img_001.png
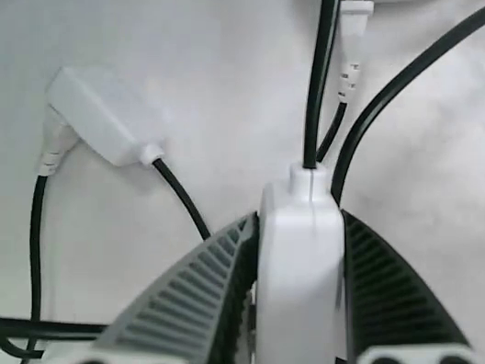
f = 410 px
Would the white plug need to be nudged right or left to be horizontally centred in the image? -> right
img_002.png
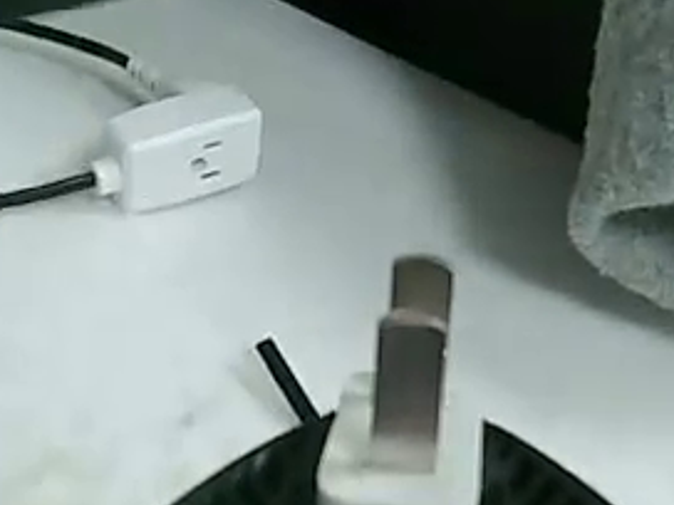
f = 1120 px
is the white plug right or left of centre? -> left
